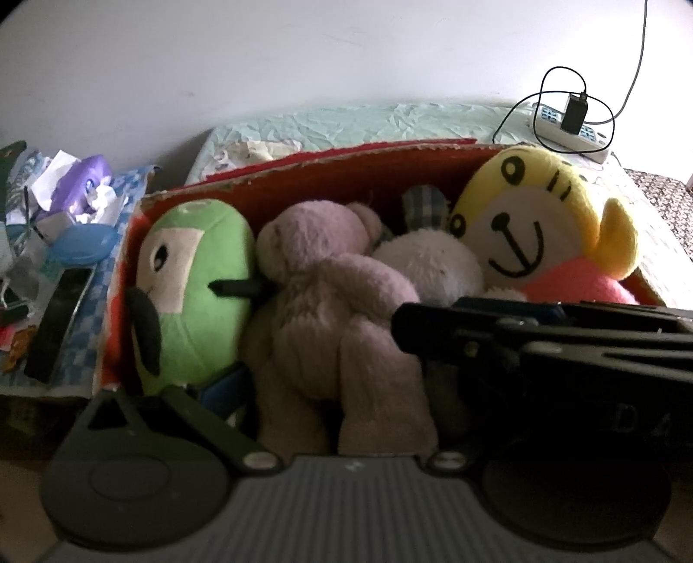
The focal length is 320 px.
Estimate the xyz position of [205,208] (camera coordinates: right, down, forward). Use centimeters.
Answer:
(-8.1, -4.4, 15.7)

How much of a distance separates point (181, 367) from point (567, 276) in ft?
0.614

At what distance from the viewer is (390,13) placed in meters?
0.387

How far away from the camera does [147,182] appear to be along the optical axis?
0.439m

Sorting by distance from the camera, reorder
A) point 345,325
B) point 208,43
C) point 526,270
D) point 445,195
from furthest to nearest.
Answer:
point 208,43 > point 445,195 > point 526,270 > point 345,325

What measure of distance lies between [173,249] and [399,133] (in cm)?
41.5

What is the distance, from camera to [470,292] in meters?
0.151

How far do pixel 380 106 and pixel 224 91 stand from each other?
0.280m

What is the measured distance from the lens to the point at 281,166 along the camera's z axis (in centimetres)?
18.2

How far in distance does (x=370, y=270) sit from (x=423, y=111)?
1.620ft

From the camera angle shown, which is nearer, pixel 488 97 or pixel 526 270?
pixel 526 270

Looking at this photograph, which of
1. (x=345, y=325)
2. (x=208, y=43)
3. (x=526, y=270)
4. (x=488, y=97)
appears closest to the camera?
(x=345, y=325)

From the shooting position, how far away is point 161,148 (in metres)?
0.505

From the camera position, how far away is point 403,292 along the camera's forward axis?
0.127 metres

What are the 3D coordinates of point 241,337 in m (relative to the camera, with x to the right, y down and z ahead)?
(-0.057, 0.023, 0.152)

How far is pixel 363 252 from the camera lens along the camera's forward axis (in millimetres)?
164

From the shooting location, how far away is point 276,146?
1.418ft

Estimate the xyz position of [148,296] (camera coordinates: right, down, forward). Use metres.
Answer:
(-0.095, 0.003, 0.126)

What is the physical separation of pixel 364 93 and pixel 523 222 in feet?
1.566

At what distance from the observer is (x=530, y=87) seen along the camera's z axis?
488 millimetres

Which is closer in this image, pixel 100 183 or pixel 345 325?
pixel 345 325

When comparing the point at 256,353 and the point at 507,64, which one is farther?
the point at 507,64

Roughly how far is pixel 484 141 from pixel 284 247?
433 mm
